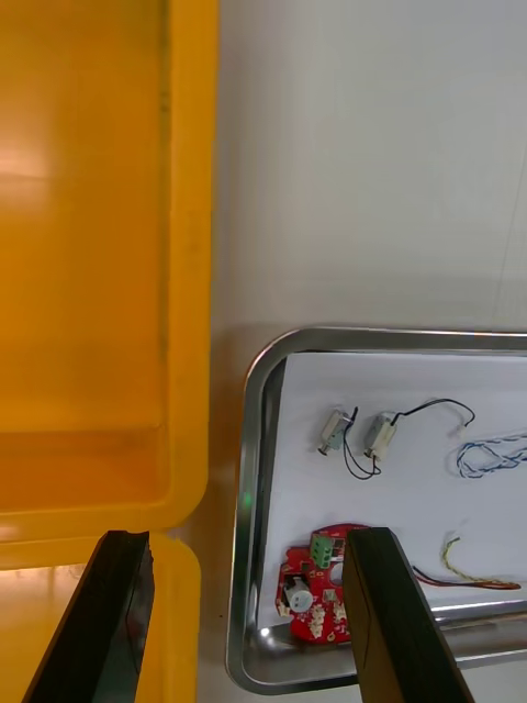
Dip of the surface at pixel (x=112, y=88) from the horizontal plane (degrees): 1
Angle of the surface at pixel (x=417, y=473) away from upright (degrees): 90
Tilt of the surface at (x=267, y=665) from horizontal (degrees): 70
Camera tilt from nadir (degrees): 20
